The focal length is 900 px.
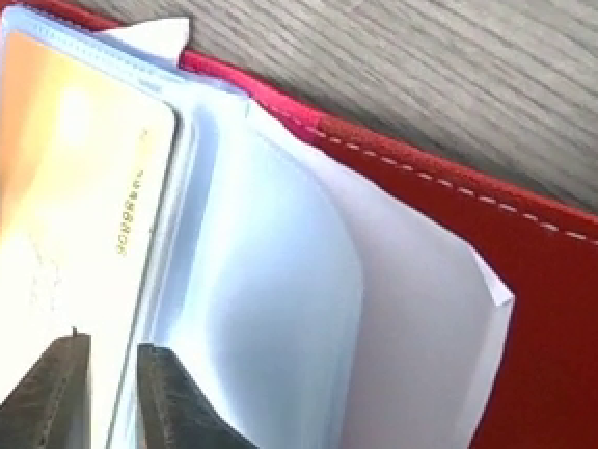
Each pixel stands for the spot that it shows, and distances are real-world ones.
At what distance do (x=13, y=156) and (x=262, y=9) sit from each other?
6.8 centimetres

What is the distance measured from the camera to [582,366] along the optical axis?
0.127 metres

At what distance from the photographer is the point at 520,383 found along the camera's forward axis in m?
0.132

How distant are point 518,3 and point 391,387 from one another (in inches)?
2.27

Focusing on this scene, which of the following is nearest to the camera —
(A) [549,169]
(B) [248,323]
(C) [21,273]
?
(A) [549,169]

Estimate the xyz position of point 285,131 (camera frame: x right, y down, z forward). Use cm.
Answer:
(-0.3, -1.5, 14.8)

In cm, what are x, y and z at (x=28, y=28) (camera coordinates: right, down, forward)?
(-5.5, -4.0, 17.9)

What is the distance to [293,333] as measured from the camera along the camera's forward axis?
0.151m

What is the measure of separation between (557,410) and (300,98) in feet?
0.201

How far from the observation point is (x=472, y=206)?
132 millimetres

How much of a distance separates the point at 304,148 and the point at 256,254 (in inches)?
0.80

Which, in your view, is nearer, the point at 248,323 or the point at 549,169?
the point at 549,169

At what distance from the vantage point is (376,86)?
0.142m

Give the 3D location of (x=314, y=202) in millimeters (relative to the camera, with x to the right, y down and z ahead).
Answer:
(2, -3, 145)

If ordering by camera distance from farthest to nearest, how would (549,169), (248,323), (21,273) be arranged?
1. (21,273)
2. (248,323)
3. (549,169)

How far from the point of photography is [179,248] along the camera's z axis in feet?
0.532

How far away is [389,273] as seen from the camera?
13.9 cm

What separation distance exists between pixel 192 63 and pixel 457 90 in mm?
51

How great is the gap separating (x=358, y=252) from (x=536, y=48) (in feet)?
0.126

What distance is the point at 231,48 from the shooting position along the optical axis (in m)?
0.158

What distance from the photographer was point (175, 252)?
0.532 feet

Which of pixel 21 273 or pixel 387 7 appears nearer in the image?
pixel 387 7
